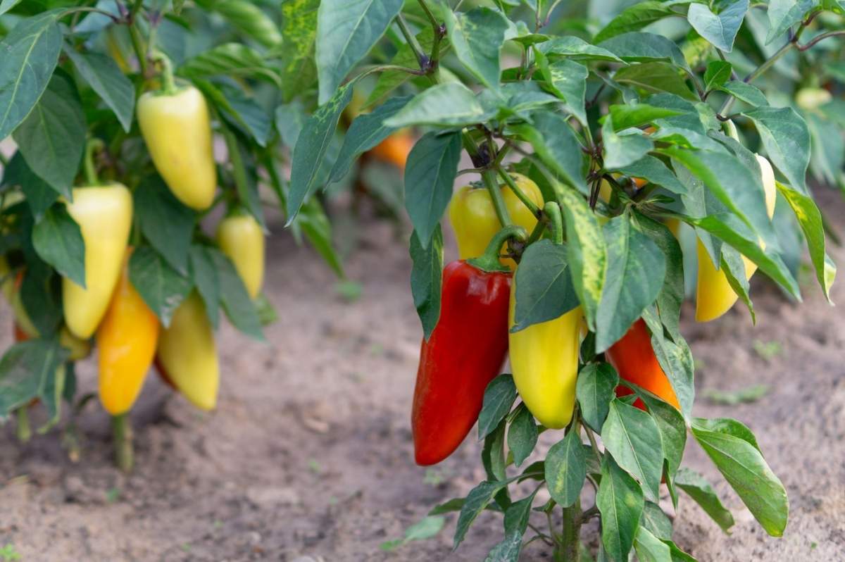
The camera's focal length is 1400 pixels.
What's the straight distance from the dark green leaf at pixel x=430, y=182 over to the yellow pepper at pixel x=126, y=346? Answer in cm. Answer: around 38.6 cm
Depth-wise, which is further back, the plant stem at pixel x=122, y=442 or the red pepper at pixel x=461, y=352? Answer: the plant stem
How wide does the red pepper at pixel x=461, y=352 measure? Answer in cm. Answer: around 4.3 cm
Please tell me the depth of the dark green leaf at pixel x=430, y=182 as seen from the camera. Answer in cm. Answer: around 66.5 cm
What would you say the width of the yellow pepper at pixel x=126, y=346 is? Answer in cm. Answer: around 4.0 cm
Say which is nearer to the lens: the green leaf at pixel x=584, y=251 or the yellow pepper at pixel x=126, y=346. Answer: the green leaf
